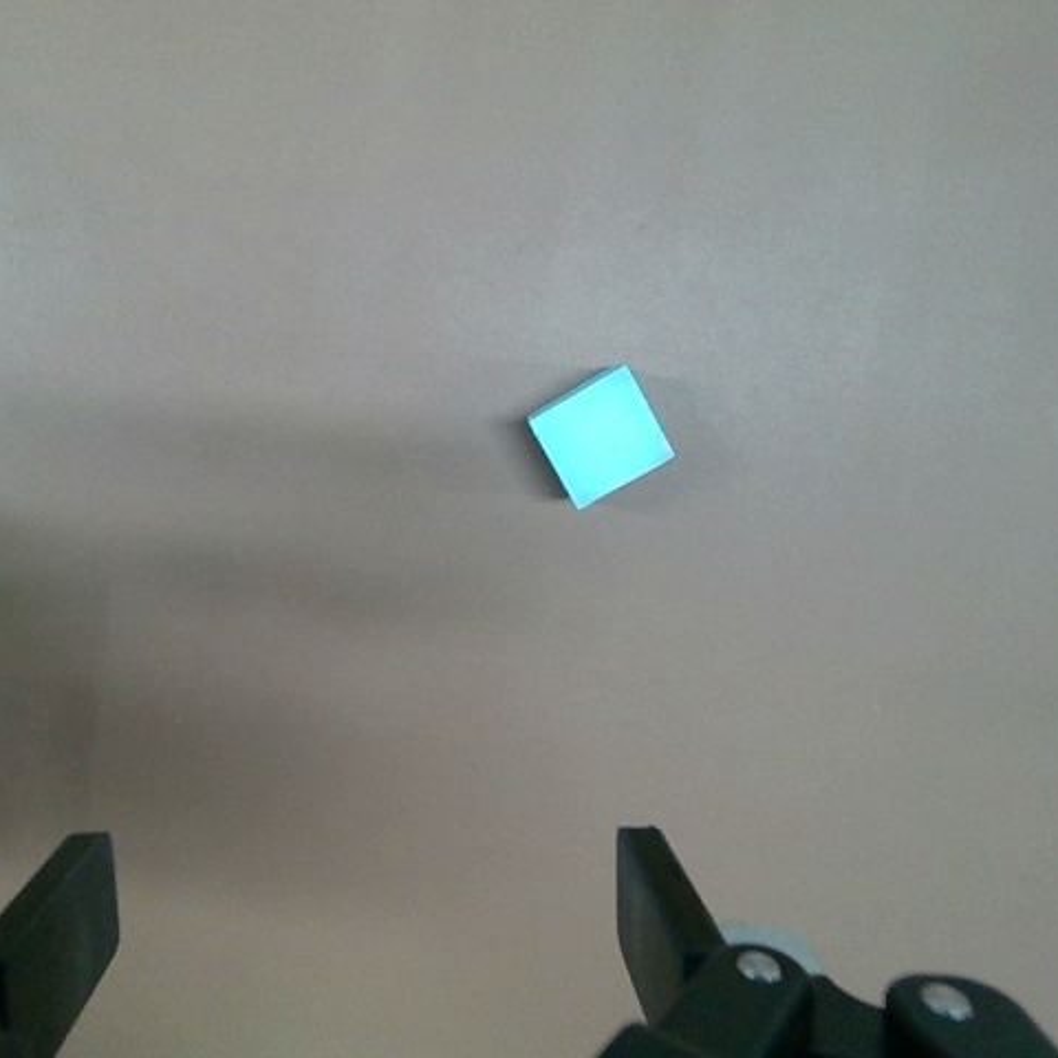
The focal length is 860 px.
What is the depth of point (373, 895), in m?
0.597
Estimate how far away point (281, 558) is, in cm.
56.2
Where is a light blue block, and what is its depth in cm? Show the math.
Pixel: (600, 437)
Edges: (545, 464), (650, 409)
Size in pixels = √((650 − 545)² + (464 − 409)²) = 119 px
True size ≈ 6.5 cm
Distance = focal length × true size / size in pixels = 860 × 6.5 / 119 = 47.0 cm
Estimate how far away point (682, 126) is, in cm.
49.3
